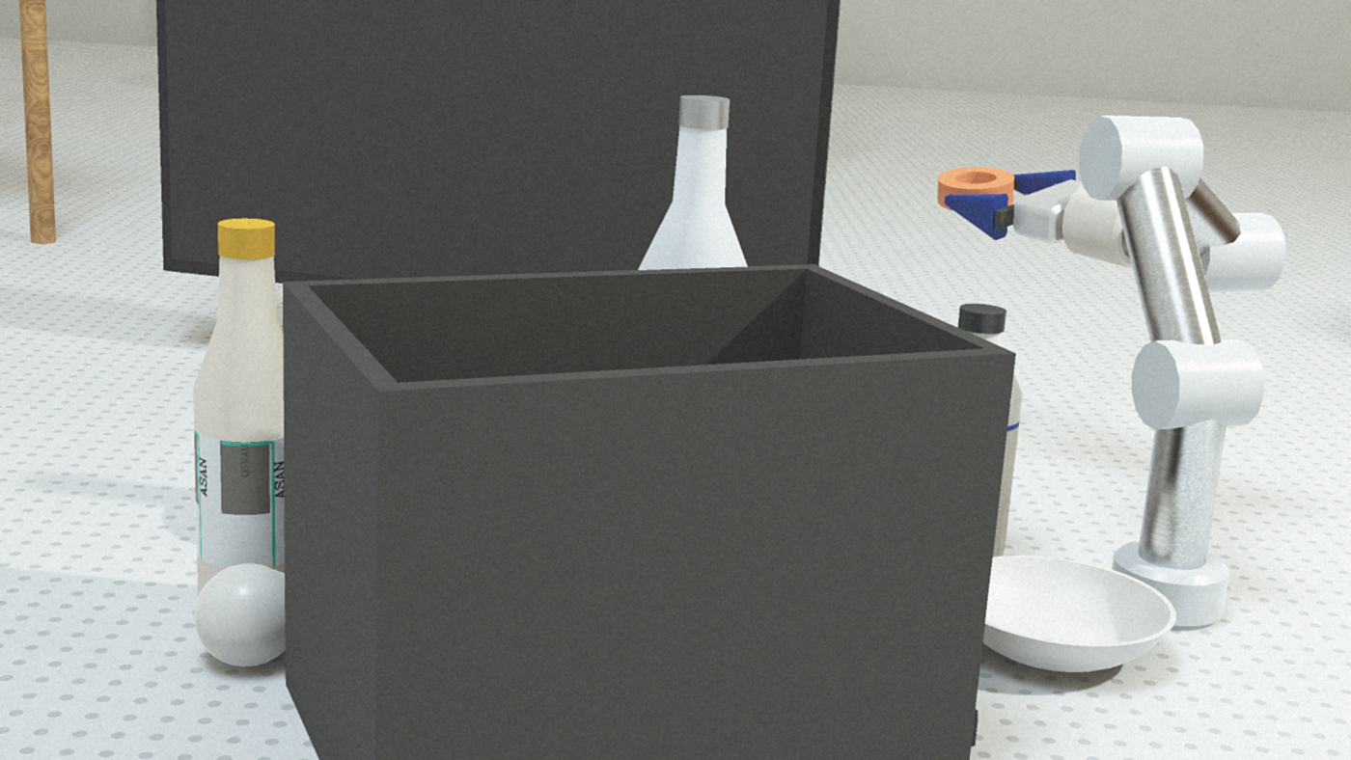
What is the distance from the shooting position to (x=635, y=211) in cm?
138.2

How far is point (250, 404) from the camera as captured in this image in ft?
2.998

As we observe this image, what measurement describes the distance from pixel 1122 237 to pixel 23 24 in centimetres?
128.5

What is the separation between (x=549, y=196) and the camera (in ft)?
4.576

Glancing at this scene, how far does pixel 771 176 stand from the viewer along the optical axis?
134.9cm

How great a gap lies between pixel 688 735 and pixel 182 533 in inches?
18.50

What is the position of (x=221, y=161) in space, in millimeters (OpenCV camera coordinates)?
(-395, -190, 1453)

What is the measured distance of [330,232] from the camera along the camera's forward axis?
1.447m

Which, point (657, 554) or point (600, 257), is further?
point (600, 257)

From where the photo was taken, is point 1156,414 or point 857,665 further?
point 1156,414

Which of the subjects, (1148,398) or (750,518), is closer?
(750,518)

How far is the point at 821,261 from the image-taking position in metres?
2.091

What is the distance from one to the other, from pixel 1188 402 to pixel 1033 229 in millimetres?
265

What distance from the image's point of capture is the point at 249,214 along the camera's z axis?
146.0cm

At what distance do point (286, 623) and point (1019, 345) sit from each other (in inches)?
40.33

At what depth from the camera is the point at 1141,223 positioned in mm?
1046

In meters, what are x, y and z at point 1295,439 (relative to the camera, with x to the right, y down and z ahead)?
(0.537, 0.051, 1.449)

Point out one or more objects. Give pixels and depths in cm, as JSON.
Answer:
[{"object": "bottle", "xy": [241, 412], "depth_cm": 91.4}, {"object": "monitor", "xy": [483, 129], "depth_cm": 139.3}]
